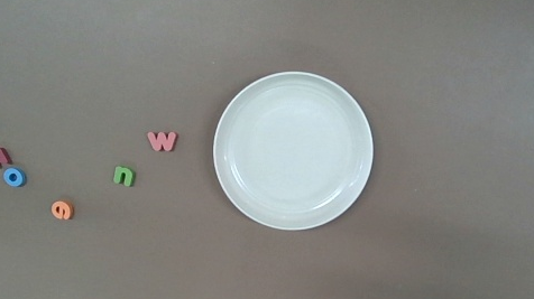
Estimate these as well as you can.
the beige plate at column 294, row 152 camera distance:
562 mm
true width of the beige plate at column 294, row 152:
201 mm
